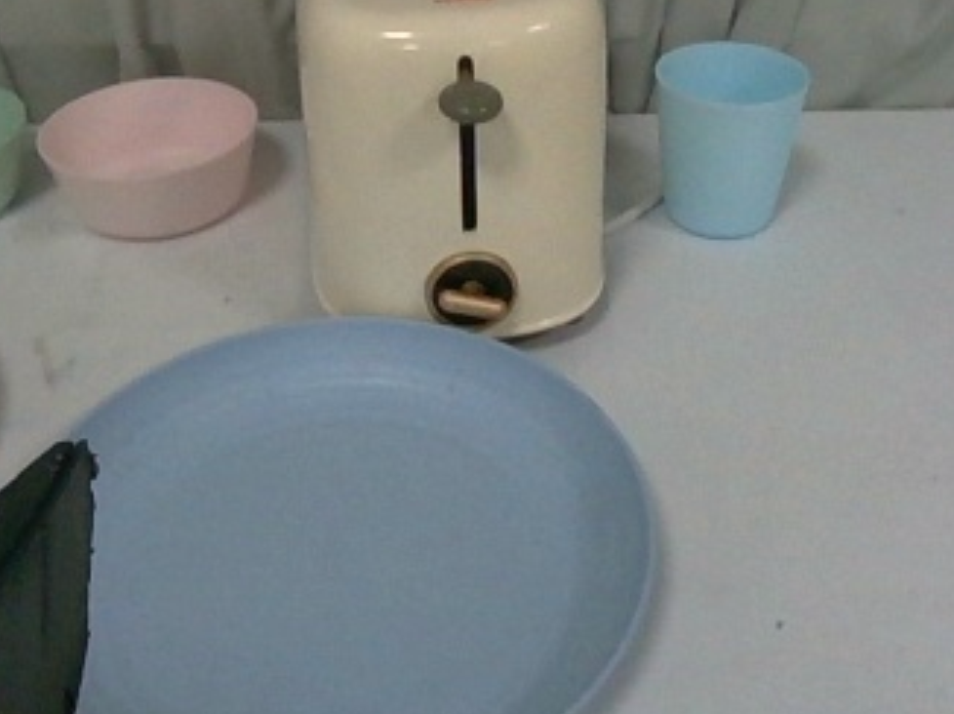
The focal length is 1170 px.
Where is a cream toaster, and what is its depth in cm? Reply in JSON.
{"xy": [457, 98], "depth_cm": 44.4}
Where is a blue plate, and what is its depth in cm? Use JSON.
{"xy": [373, 575], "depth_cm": 41.2}
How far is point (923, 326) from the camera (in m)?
0.540
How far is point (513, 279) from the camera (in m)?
0.499
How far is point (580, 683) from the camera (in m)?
0.359
